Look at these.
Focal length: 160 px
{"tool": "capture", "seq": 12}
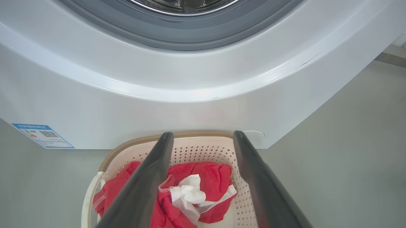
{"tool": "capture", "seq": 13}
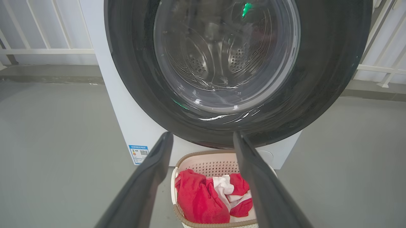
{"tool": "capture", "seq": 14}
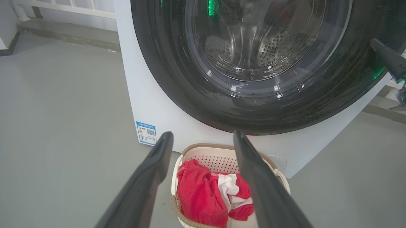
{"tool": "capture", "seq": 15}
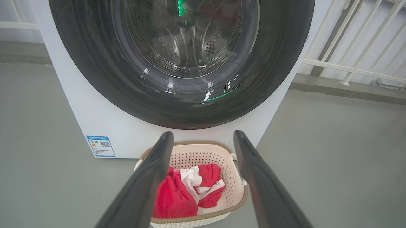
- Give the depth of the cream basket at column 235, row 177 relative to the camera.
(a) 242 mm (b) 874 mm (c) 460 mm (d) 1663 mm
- c
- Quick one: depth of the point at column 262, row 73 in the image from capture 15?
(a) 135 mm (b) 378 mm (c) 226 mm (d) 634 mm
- b
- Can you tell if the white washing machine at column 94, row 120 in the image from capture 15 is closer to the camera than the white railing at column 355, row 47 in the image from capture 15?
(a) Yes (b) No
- a
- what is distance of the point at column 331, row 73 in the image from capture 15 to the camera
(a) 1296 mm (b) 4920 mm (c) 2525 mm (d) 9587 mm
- a
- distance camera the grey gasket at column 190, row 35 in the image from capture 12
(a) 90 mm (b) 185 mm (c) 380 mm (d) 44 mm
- b
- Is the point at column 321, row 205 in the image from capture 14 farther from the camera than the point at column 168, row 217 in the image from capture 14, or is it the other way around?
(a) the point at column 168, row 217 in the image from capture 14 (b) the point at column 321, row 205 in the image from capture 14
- b
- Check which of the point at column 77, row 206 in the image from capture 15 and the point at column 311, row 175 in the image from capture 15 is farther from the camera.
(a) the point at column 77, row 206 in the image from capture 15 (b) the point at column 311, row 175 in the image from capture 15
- b
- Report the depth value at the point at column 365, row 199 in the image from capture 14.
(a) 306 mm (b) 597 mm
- b
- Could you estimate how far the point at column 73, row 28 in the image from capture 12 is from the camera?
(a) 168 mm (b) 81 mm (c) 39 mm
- a
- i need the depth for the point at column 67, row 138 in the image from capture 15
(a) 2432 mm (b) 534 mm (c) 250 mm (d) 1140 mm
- b
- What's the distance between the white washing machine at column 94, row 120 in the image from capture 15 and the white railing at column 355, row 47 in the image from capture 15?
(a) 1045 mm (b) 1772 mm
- b
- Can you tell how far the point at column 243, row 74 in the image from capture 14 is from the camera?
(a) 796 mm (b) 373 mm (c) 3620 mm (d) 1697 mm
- b
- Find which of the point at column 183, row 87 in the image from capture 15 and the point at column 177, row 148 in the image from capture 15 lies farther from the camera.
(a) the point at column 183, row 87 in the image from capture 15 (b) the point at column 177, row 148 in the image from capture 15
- b
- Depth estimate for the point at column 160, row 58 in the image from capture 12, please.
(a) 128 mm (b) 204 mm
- b
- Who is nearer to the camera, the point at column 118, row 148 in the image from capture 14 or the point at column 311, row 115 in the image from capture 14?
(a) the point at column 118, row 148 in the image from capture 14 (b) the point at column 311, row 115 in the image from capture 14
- b
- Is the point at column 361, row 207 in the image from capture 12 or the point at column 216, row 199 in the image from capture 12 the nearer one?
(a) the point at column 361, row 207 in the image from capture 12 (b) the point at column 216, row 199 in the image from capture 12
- b
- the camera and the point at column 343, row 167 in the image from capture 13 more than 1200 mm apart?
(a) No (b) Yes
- a
